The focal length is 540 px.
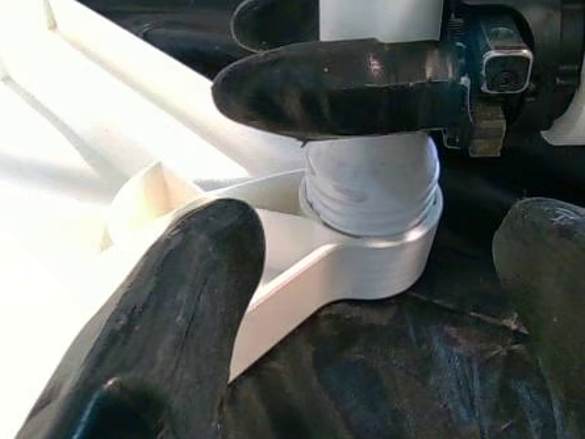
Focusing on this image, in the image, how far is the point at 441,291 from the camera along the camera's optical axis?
8.17 inches

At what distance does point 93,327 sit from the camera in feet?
0.216

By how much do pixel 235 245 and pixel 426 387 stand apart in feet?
0.394

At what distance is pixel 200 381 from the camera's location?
6.9 centimetres

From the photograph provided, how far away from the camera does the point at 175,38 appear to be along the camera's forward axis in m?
0.336

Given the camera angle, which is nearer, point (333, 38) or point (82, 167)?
point (333, 38)

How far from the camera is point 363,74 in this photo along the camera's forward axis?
130 mm

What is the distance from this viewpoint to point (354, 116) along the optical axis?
13.4 cm

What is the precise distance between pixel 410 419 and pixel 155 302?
0.130 m

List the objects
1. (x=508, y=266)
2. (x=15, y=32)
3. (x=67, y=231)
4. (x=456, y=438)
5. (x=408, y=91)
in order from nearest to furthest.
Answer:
(x=508, y=266), (x=408, y=91), (x=456, y=438), (x=67, y=231), (x=15, y=32)

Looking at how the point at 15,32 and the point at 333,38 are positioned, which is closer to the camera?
the point at 333,38

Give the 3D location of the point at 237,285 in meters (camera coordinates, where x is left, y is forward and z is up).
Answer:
(0.008, 0.086, -0.011)

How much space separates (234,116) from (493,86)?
67 millimetres

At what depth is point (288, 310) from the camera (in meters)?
0.187

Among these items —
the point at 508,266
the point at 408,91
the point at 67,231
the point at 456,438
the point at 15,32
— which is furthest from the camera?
the point at 15,32

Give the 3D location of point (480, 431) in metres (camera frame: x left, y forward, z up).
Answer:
(-0.060, 0.168, -0.068)

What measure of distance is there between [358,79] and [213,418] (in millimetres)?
86

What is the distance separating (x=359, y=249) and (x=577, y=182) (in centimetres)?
11.3

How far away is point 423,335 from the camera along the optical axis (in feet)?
0.637

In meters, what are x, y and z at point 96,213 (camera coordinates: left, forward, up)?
(0.077, 0.218, 0.002)

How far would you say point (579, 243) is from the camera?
0.073m

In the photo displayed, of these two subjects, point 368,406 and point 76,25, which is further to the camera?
point 76,25

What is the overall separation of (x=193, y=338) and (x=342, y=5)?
10.8 cm
